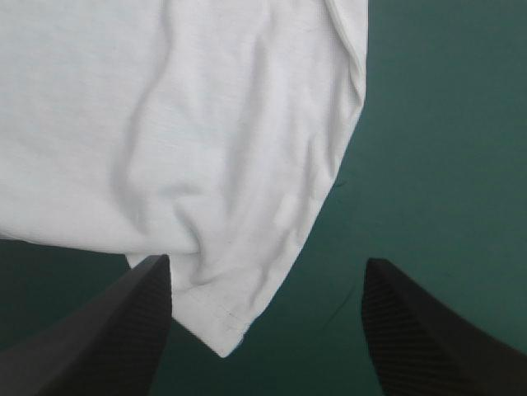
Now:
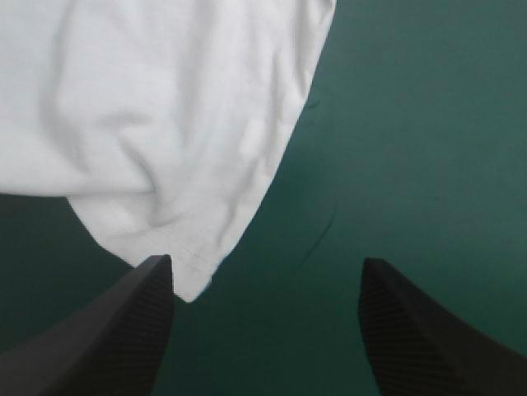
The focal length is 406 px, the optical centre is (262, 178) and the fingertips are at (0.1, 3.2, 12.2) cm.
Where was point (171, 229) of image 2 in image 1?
[211, 288]
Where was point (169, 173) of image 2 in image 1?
[213, 238]
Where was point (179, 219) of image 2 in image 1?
[219, 279]
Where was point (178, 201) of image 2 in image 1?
[219, 263]
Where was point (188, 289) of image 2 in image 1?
[222, 345]
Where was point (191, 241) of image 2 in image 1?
[227, 300]
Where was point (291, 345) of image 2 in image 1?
out of view
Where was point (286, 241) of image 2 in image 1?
[311, 306]
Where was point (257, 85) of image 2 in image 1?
[293, 165]
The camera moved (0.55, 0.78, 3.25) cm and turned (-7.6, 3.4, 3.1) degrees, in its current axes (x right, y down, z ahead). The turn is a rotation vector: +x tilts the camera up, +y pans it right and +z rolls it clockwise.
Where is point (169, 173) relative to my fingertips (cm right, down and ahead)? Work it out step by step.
In image 1: (213, 238)
Lens distortion: small
Corrected for the turn = (213, 238) rotated by (7.6, -3.4, -3.1) degrees = (191, 187)
Parallax in x = 191 − 169 = 22 px
Pixels from centre = 191 − 262 = -71 px
Depth = (focal length × move right − pixels from centre × move ahead) / parallax = (406 × 0.55 − (-71) × 3.25) / 22 = (223.3 − (-230.75)) / 22 = 454.05 / 22 = 20.6 cm
Right of the camera = (x − centre x) × depth / focal length = (169 − 262) × 20.6 / 406 = -4.7 cm
Down from the camera = (y − centre y) × depth / focal length = (173 − 178) × 20.6 / 406 = -0.3 cm
From the fingertips = (right, down, depth) − fingertips = (-4.7, -0.3, 20.6) − (0.1, 3.2, 12.2) = (-4.8, -3.5, 8.4) cm
Between the fingers? no
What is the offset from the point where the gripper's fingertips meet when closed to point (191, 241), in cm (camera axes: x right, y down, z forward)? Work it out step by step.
In image 1: (227, 300)
Lens distortion: small
Corrected for the turn = (227, 300) rotated by (7.6, -3.4, -3.1) degrees = (209, 246)
Parallax in x = 209 − 191 = 18 px
Pixels from centre = 209 − 262 = -53 px
Depth = (focal length × move right − pixels from centre × move ahead) / parallax = (406 × 0.55 − (-53) × 3.25) / 18 = (223.3 − (-172.25)) / 18 = 395.55 / 18 = 22.0 cm
Right of the camera = (x − centre x) × depth / focal length = (191 − 262) × 22.0 / 406 = -3.8 cm
Down from the camera = (y − centre y) × depth / focal length = (241 − 178) × 22.0 / 406 = 3.4 cm
From the fingertips = (right, down, depth) − fingertips = (-3.8, 3.4, 22.0) − (0.1, 3.2, 12.2) = (-3.9, 0.2, 9.8) cm
Between the fingers? no
